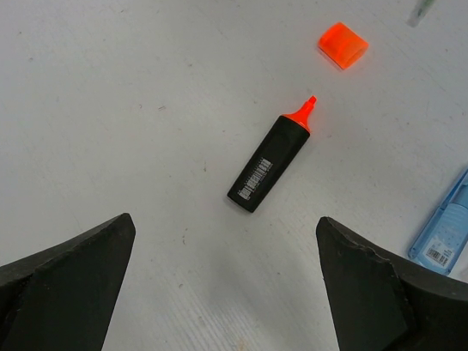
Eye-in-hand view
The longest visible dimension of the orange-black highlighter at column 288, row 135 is 10cm.
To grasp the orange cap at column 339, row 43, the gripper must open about 3cm.
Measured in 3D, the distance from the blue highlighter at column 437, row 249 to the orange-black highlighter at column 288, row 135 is 13cm.
